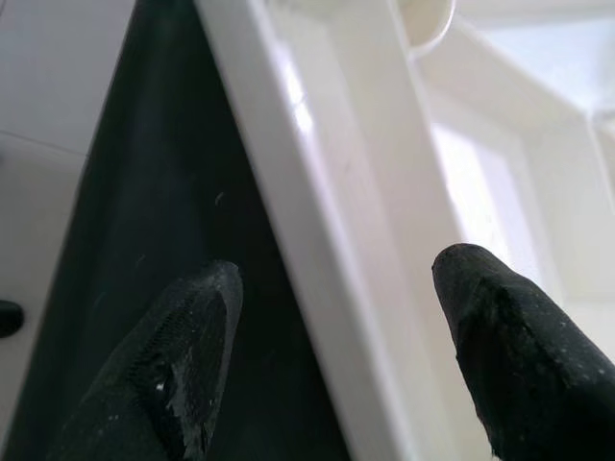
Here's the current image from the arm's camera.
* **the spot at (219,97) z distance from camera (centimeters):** 16.0
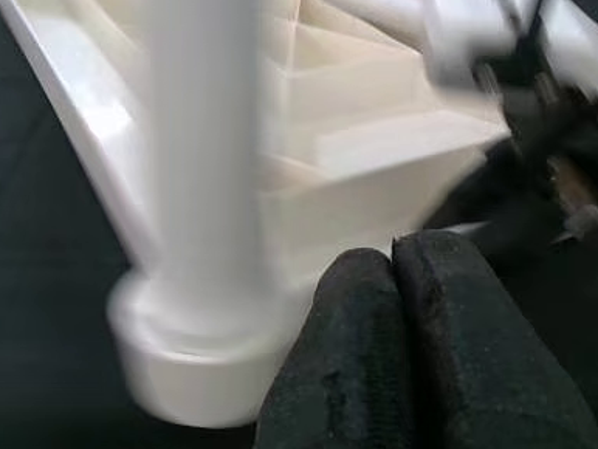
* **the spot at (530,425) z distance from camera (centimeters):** 5.8
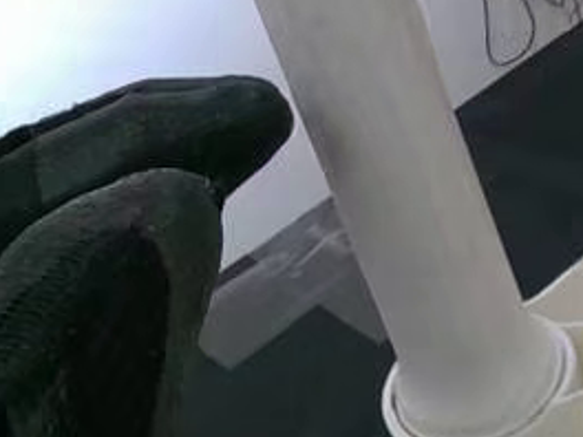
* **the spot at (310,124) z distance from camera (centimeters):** 23.8
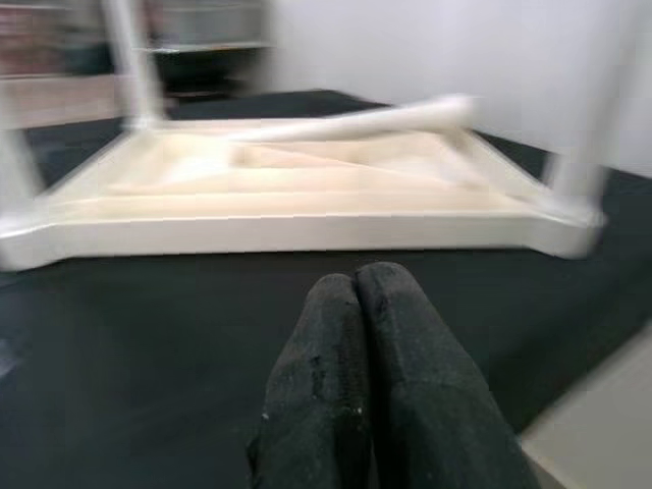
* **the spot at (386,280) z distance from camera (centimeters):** 8.5
